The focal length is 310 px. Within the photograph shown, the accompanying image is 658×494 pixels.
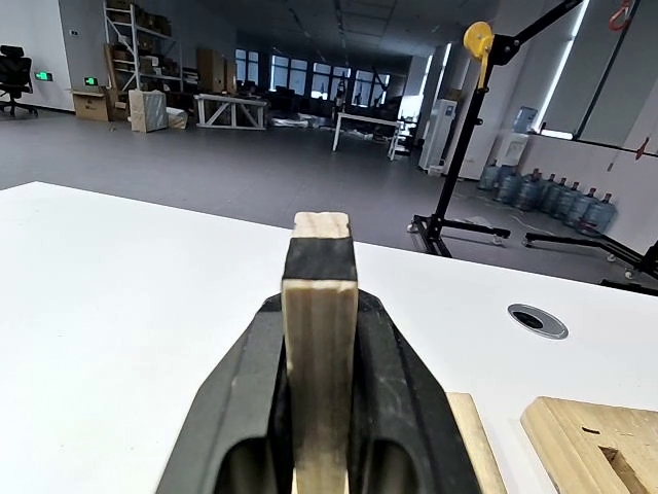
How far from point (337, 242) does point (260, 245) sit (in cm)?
35.7

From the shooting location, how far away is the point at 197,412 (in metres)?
0.055

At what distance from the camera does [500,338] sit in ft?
1.004

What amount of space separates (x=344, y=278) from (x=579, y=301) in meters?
0.466

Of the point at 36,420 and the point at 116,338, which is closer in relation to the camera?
the point at 36,420

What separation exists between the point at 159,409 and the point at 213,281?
0.149 meters

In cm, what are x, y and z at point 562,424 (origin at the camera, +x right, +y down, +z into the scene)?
(14.3, 9.5, 19.1)

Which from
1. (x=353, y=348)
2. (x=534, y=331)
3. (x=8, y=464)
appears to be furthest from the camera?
(x=534, y=331)

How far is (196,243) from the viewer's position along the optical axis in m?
0.389

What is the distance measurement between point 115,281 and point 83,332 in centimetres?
7.4

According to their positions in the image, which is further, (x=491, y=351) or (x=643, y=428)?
(x=491, y=351)

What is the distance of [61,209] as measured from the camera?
1.378ft

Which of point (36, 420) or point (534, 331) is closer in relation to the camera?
point (36, 420)

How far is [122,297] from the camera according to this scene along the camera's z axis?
27.9 cm

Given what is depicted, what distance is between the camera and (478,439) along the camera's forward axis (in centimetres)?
17.8

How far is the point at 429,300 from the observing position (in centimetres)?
34.9

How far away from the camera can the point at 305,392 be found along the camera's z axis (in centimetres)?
6.5

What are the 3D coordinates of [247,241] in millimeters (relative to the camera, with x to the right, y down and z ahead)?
(-109, -38, 415)

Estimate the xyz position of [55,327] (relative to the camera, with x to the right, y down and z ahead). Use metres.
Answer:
(-0.210, 0.044, 0.239)

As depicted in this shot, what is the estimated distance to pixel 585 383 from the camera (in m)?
0.267

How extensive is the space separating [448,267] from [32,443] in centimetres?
43.6

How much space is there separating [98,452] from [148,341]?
3.41 inches

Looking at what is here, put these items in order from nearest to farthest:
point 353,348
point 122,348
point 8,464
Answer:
point 353,348 → point 8,464 → point 122,348
